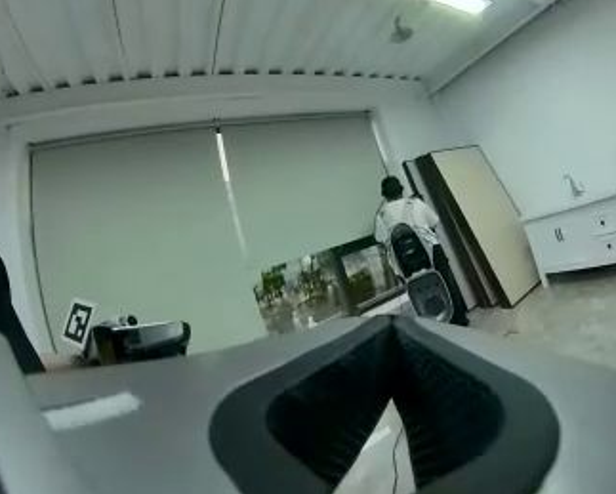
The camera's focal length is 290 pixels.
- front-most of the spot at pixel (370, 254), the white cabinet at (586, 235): white cabinet at (586, 235)
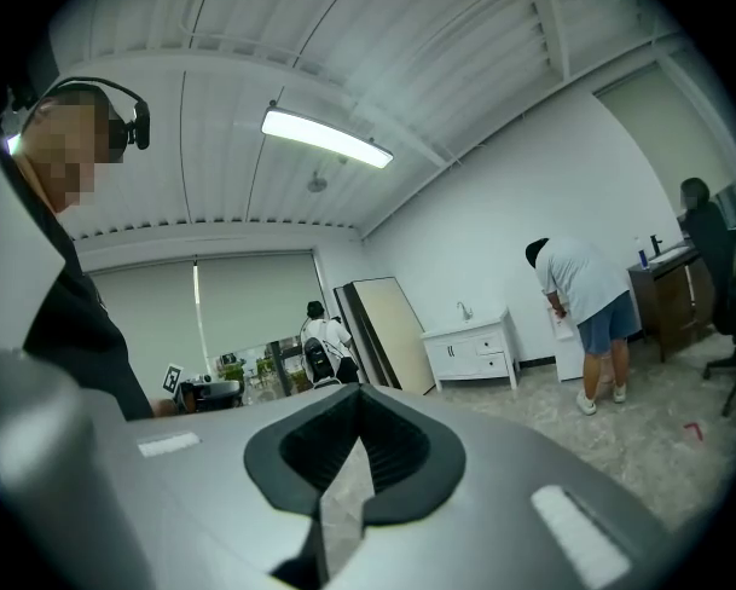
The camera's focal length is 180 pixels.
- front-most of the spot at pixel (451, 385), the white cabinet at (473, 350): white cabinet at (473, 350)
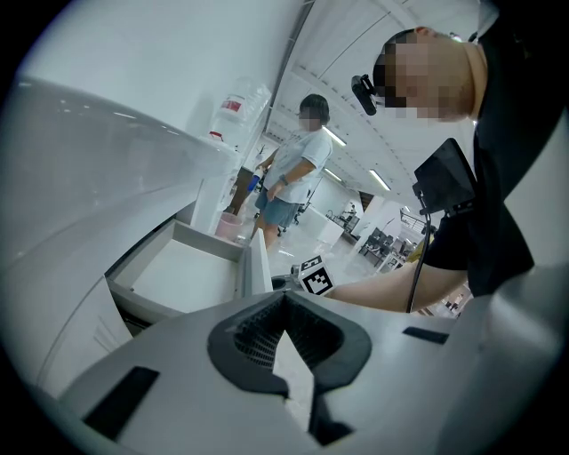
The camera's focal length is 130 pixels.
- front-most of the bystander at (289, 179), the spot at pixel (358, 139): bystander at (289, 179)
